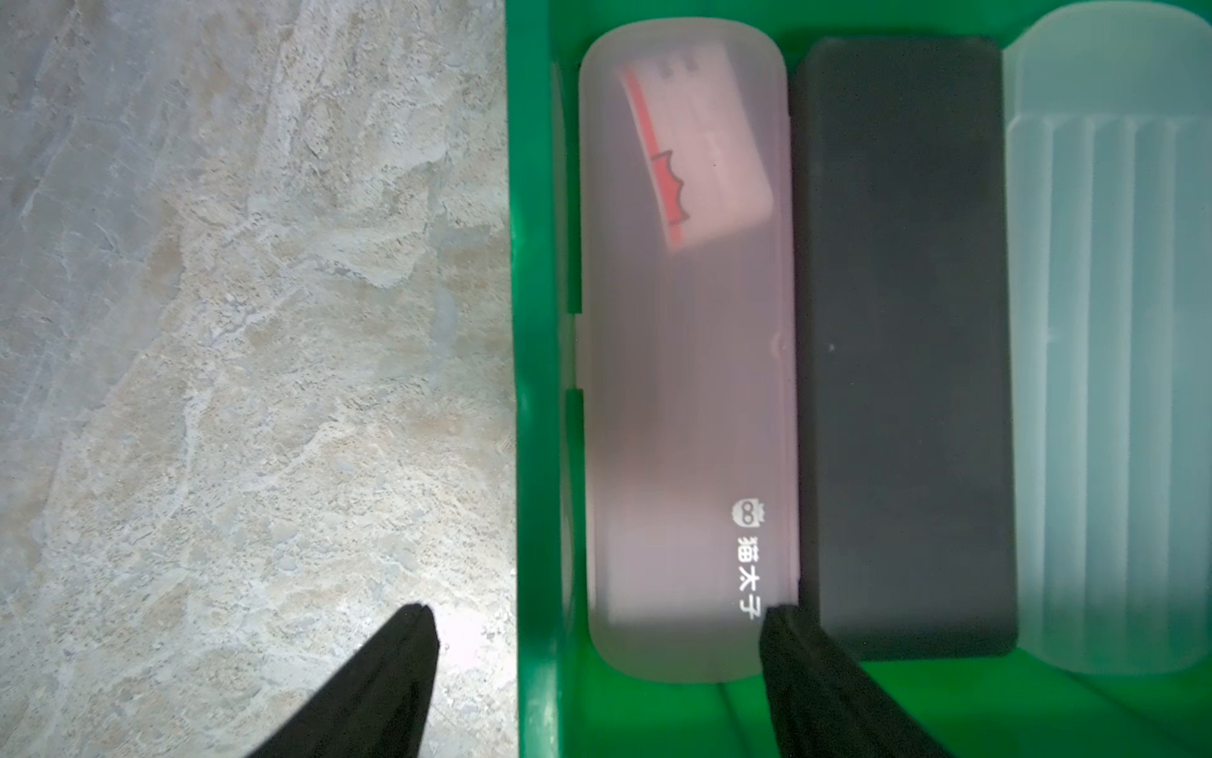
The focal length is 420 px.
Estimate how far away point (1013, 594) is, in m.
0.140
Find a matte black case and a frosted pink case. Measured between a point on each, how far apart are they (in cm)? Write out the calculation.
Matte black case: at (903, 319), depth: about 14.0 cm
Frosted pink case: at (683, 324), depth: about 14.2 cm
Offset across the image: about 7.2 cm
Depth offset = 14.2 - 14.0 = 0.2 cm
Distance = sqrt(offset across the image^2 + depth offset^2) = sqrt(7.2^2 + 0.2^2) = 7.2 cm
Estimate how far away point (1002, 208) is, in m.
0.141
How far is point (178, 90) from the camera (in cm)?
16.9
